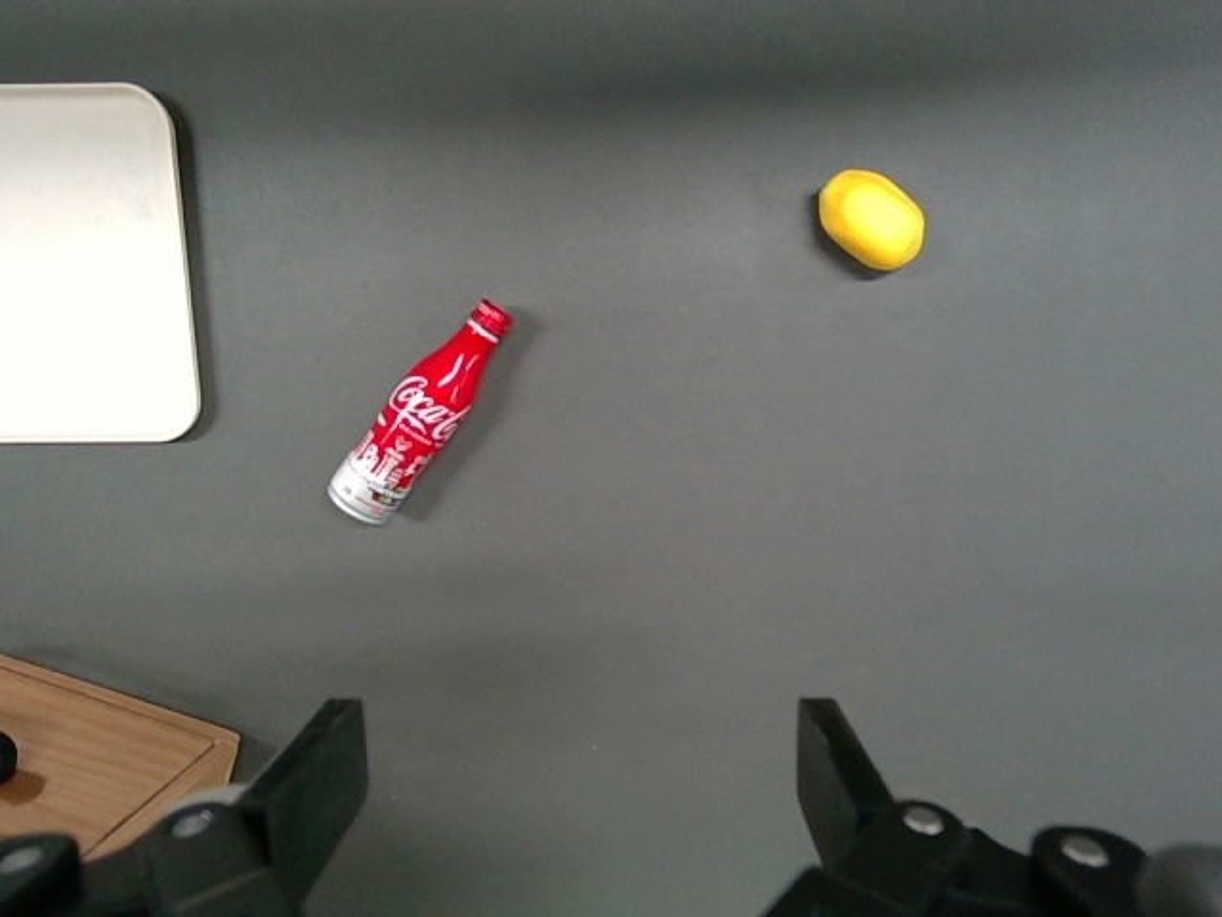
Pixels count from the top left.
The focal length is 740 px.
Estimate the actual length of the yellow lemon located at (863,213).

Approximately 81 mm.

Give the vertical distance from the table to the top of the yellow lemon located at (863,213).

Approximately 46 mm.

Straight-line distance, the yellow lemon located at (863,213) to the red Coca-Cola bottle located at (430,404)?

Approximately 341 mm.

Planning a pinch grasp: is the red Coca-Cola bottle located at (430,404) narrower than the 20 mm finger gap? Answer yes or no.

No.

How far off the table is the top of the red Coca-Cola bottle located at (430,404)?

Approximately 45 mm.

